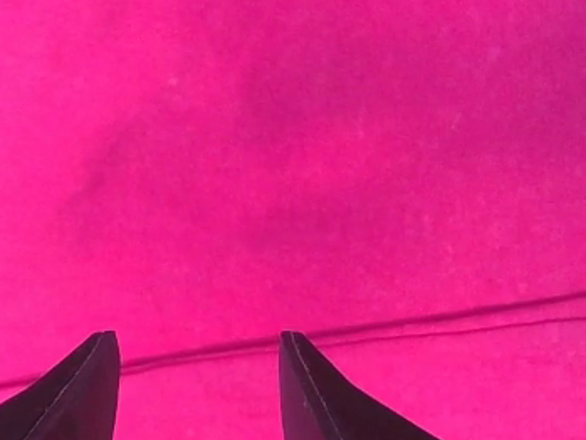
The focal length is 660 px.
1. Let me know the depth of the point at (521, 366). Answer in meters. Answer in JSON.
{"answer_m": 0.220}
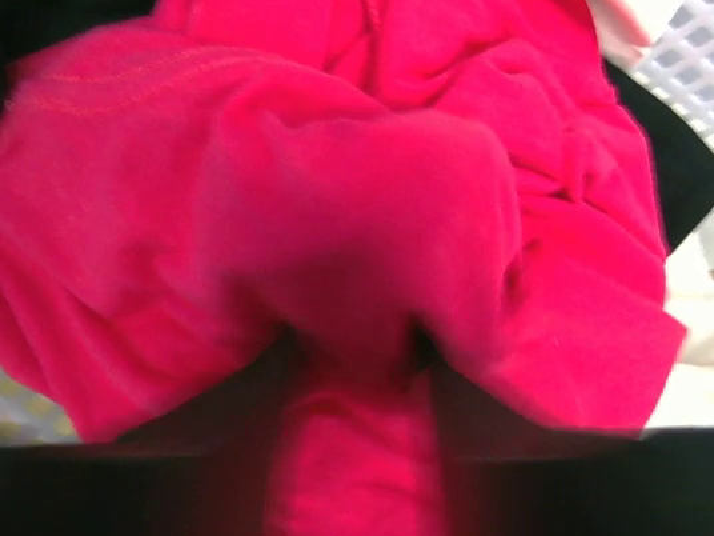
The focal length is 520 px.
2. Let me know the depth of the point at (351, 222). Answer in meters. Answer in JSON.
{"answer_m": 0.105}
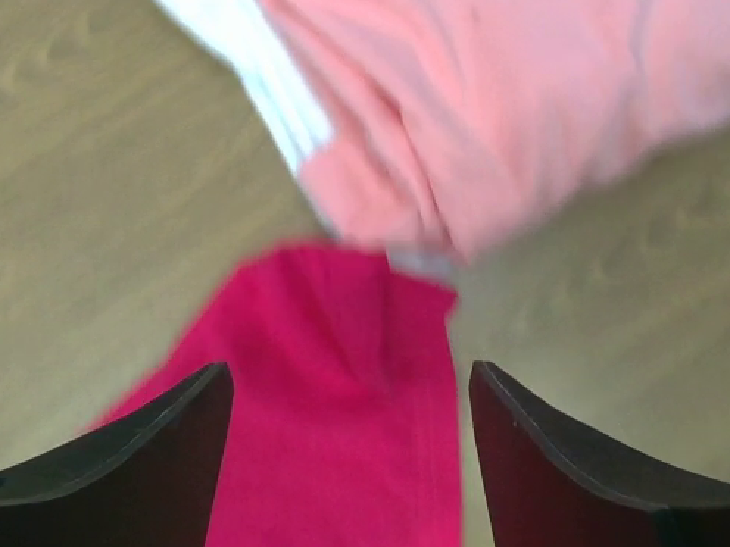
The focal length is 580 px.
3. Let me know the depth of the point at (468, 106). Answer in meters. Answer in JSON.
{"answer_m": 0.216}
